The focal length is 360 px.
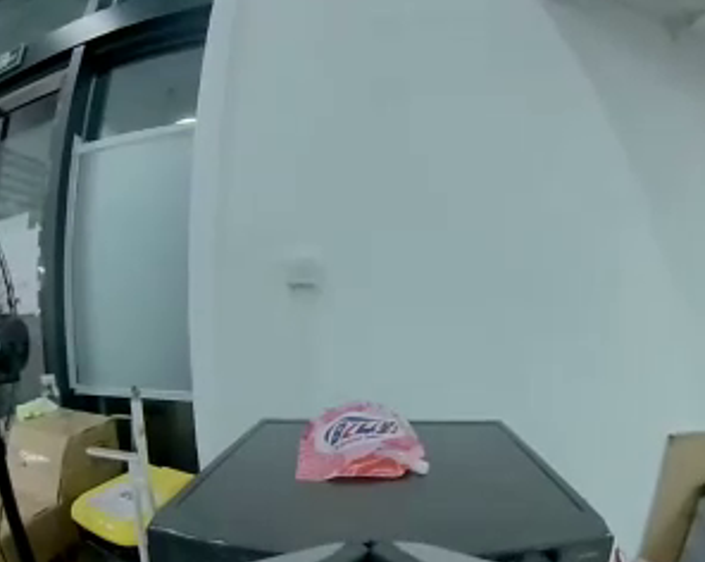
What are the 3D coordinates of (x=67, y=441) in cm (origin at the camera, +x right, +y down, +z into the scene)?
(-102.7, 51.0, 100.0)

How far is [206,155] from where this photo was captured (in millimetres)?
1181

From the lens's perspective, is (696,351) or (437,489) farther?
(696,351)

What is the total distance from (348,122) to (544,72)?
69.7 centimetres

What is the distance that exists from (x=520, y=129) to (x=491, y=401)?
892mm

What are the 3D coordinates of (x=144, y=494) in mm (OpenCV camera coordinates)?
(-488, 459, 656)

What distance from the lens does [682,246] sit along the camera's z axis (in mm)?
1035

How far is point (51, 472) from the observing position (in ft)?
3.036

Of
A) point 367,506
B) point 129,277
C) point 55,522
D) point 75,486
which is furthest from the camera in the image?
point 129,277

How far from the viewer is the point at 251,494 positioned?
1.473 ft

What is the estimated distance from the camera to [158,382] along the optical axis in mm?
1489

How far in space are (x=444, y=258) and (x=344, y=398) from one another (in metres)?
0.541

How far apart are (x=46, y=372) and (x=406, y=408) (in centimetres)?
176.1

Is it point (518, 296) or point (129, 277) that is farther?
point (129, 277)

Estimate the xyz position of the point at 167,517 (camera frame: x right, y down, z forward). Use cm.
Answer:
(-24.8, 29.4, 36.9)

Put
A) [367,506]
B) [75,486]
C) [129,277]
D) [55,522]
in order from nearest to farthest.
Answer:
[367,506]
[55,522]
[75,486]
[129,277]

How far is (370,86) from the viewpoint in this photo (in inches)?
46.16

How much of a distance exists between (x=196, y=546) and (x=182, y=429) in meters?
1.391

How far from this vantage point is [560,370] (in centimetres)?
103.1

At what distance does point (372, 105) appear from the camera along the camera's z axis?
45.86 inches

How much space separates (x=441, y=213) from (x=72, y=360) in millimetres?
1814

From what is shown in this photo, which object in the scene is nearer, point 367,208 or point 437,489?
point 437,489

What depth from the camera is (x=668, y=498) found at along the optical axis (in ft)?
2.960
